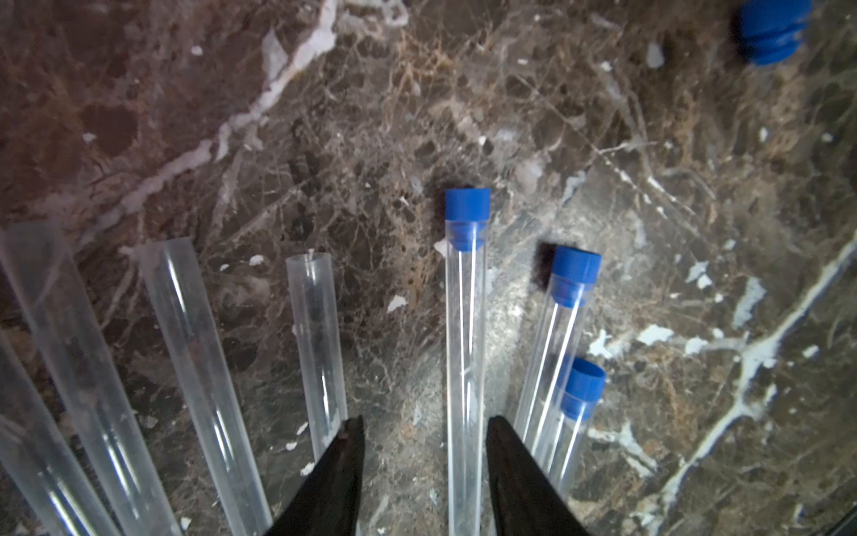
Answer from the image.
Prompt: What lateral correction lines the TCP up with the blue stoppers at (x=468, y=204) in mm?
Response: right 15 millimetres

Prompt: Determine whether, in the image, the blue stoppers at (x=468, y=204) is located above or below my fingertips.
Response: above

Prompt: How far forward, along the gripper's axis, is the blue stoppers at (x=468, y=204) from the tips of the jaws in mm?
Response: 34 millimetres

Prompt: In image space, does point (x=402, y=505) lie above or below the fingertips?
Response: below

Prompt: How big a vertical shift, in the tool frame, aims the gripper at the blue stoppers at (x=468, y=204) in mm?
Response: up 59 millimetres

